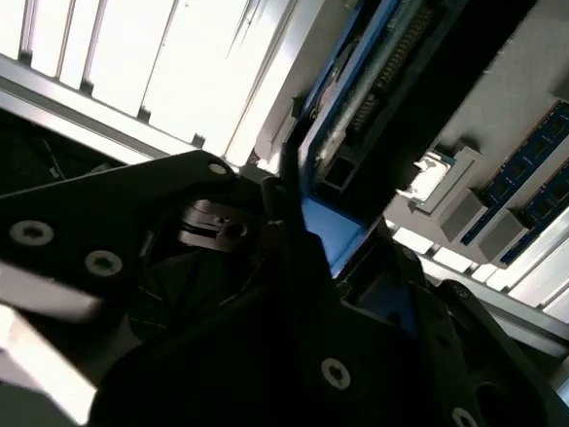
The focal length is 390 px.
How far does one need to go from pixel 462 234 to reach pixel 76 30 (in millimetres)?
282

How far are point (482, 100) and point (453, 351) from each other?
20.5 cm

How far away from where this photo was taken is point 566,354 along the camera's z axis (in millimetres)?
356

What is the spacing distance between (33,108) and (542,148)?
331 mm

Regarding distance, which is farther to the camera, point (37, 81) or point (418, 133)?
point (37, 81)

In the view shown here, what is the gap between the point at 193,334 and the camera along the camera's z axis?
69 millimetres

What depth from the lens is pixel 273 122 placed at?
0.256 metres

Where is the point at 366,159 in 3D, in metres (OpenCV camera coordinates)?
(0.023, -0.015, 0.106)

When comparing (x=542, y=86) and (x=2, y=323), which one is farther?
(x=542, y=86)

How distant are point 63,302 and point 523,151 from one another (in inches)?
10.55

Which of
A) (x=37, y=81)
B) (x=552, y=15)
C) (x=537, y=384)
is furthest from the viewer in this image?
(x=37, y=81)

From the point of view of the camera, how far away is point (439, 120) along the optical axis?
99 mm

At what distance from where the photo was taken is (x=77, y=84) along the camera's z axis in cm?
25.4

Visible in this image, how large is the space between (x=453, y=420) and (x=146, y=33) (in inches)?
9.95

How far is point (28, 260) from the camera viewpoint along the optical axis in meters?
0.063

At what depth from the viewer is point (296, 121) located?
219 mm

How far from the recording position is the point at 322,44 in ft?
0.752

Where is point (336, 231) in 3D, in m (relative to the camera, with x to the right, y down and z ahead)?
(0.015, 0.005, 0.114)

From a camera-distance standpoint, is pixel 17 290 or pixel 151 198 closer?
pixel 17 290

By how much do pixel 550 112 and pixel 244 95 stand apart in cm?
19.4

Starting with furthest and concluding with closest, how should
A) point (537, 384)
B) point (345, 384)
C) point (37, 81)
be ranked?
point (37, 81), point (537, 384), point (345, 384)

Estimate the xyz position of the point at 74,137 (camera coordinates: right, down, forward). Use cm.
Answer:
(-14.7, -5.3, 27.1)

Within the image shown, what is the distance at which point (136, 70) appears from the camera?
0.813 feet
